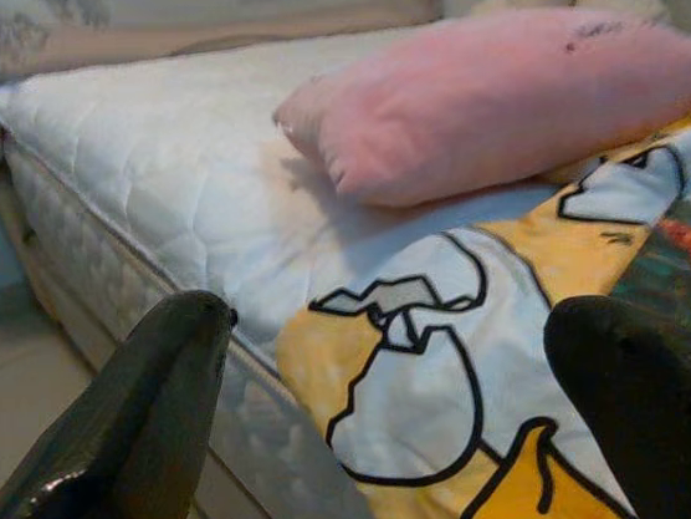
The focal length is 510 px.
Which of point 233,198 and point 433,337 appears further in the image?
point 233,198

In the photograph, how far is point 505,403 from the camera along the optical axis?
0.287 meters

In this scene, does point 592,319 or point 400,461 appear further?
point 400,461

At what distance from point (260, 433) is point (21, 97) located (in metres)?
0.771

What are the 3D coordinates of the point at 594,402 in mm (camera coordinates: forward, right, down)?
(88, 44, 25)

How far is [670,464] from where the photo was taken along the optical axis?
7.0 cm

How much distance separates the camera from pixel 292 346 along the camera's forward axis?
0.367 metres

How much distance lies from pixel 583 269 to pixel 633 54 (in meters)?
0.216

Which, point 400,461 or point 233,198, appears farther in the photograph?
point 233,198

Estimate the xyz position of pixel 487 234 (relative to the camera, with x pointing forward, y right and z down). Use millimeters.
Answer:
(393, 111, -19)

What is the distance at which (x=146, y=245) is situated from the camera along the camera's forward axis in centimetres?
56.4

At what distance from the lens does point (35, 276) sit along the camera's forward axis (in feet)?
3.722

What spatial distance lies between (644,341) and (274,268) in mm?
394

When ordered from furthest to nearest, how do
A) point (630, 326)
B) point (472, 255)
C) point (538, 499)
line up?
point (472, 255) → point (538, 499) → point (630, 326)

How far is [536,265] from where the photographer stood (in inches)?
14.11

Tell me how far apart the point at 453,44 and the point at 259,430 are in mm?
375

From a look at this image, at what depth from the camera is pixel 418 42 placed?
0.436 metres

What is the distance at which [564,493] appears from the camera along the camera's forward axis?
25.3 cm

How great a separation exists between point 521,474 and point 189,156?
52.2 centimetres

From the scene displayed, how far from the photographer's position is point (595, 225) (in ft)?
1.282

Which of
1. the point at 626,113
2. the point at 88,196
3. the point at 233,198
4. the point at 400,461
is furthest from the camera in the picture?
the point at 88,196

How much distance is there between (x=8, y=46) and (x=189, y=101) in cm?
38.9

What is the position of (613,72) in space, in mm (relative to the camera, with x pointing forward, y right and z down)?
(424, 225, -157)
